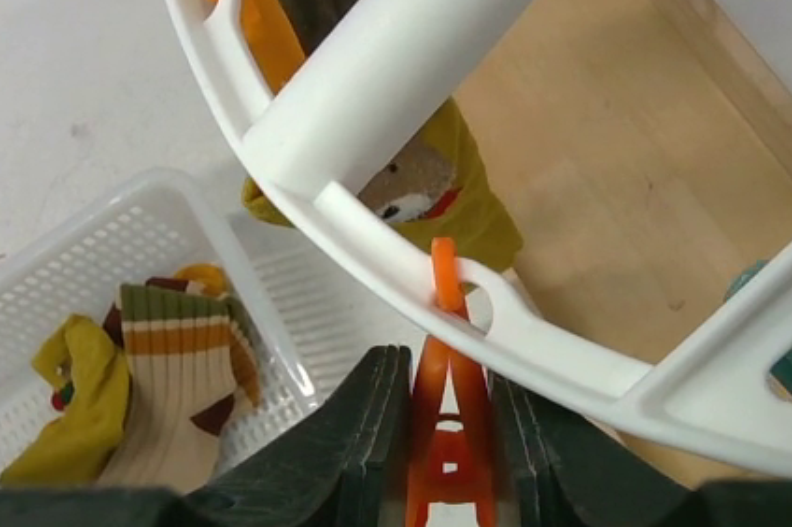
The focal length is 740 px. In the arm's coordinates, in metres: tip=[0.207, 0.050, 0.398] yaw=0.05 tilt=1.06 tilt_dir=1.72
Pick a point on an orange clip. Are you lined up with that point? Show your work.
Orange clip: pixel (439, 449)
Where the gripper would land if lowered vertically: (439, 357)
Error right in the picture: about 0.004 m
Error up in the picture: about -0.017 m
Picture right, in the arm's axes = (cos(yaw), sin(yaw)) = (cos(0.05), sin(0.05)) = (0.999, 0.050)
Picture up, in the arm's axes = (-sin(yaw), cos(yaw)) = (-0.050, 0.999)
Move = error right * picture right + error up * picture up = 0.004 * (0.999, 0.050) + (-0.017) * (-0.050, 0.999) = (0.005, -0.017) m
Goal = tip + move = (0.207, 0.050) + (0.005, -0.017) = (0.212, 0.033) m
Distance to move = sqrt(0.005^2 + (-0.017)^2) = 0.018 m
Lined up (within 0.02 m)? 0.018 < 0.02, so yes
